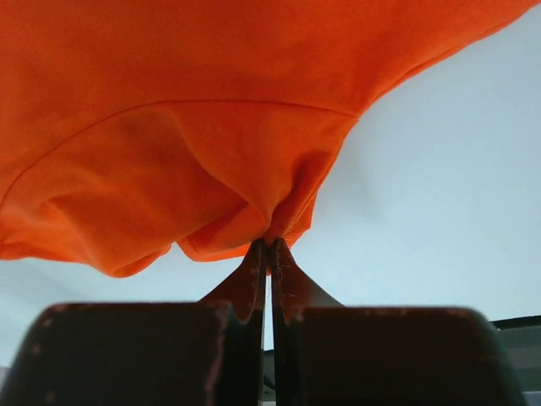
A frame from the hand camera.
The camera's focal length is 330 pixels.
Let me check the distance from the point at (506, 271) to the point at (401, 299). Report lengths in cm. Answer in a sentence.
The point at (401, 299) lies at a distance from the point at (506, 271) of about 5.7 centimeters.
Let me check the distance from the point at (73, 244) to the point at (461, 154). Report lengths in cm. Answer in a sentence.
The point at (461, 154) lies at a distance from the point at (73, 244) of about 18.2 centimeters.
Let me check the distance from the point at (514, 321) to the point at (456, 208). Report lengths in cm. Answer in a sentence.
The point at (456, 208) lies at a distance from the point at (514, 321) of about 12.0 centimeters.
